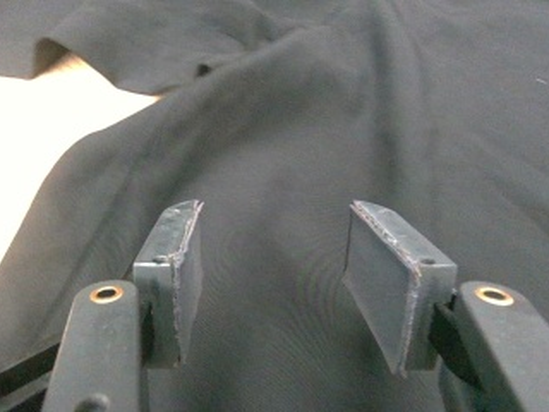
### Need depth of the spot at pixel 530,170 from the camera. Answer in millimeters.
Maybe 173 mm.

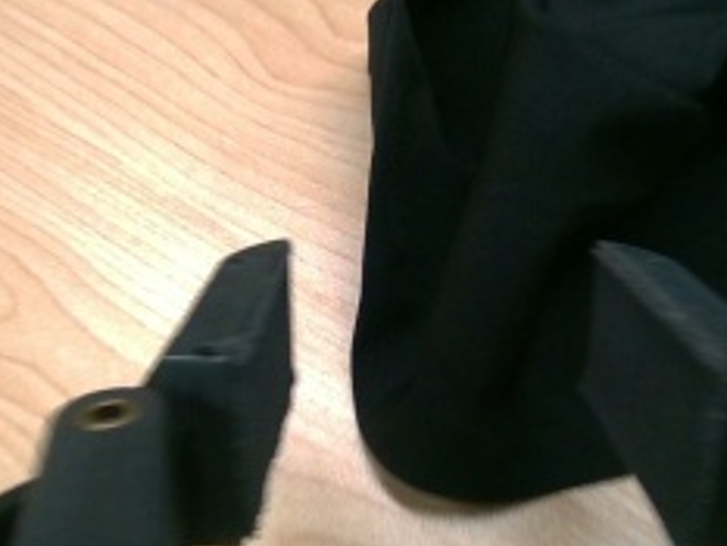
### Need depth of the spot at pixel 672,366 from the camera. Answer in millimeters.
Maybe 74 mm.

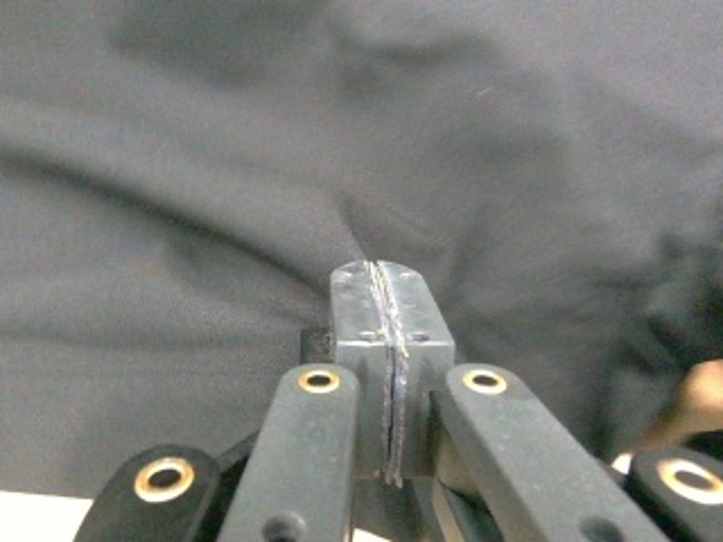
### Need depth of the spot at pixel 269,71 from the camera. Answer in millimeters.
Maybe 170 mm.

